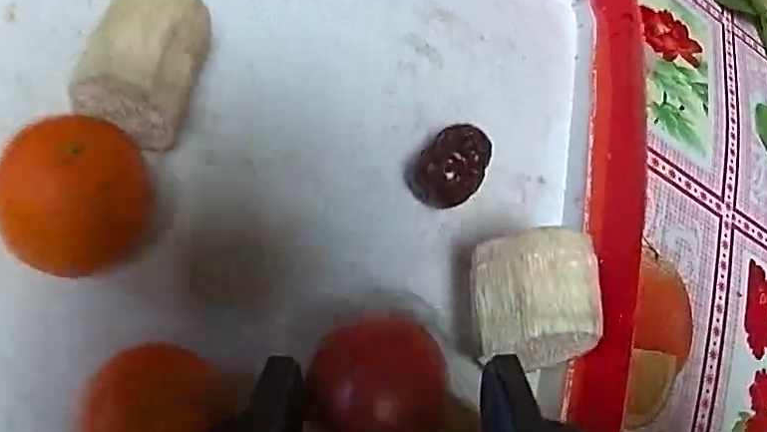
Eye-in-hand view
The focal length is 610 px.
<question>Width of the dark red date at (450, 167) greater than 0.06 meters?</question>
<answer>No</answer>
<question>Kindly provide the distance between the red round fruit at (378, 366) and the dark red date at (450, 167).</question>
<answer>Straight line: 0.058 meters.</answer>
